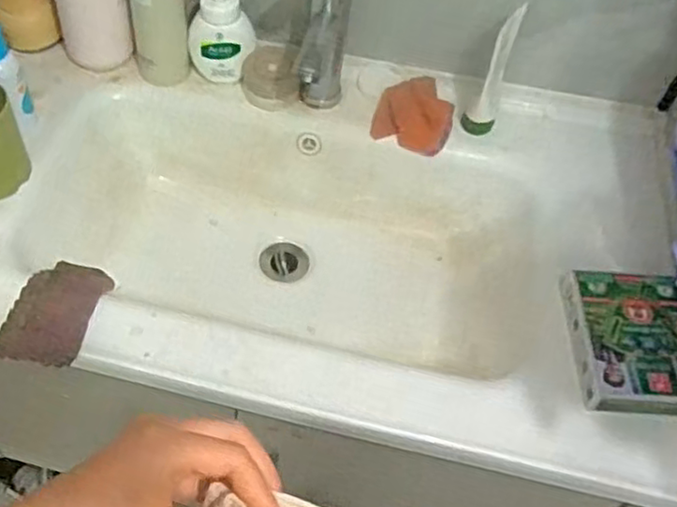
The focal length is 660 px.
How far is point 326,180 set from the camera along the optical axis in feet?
2.768

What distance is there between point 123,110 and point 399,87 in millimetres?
343

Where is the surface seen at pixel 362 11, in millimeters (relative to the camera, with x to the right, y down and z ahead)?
(26, -284, 792)

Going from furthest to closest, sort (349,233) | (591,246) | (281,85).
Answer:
(349,233), (281,85), (591,246)

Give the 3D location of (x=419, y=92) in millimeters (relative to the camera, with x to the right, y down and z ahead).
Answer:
(95, -195, 819)

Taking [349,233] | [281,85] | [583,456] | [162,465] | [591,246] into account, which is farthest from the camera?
[349,233]

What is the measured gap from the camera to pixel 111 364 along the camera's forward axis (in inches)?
22.43

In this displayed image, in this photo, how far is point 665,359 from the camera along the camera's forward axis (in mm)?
601

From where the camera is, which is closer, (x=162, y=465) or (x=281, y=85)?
(x=162, y=465)

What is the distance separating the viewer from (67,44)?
0.800 m

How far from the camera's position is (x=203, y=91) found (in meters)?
0.825

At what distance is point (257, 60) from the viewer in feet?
2.606

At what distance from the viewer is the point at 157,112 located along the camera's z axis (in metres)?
0.821

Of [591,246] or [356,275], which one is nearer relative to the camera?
[591,246]

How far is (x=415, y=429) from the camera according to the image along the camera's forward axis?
1.972 ft

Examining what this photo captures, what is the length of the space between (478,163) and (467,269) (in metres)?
0.125

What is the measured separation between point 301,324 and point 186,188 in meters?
0.244

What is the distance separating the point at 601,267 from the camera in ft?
2.317

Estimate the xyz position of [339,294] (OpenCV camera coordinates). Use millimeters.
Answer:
(-1, 50, 817)

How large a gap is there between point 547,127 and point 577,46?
95 mm

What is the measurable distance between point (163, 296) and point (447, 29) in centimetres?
45.1

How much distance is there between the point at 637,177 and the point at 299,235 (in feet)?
1.321

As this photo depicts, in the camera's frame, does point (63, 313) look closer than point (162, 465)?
No
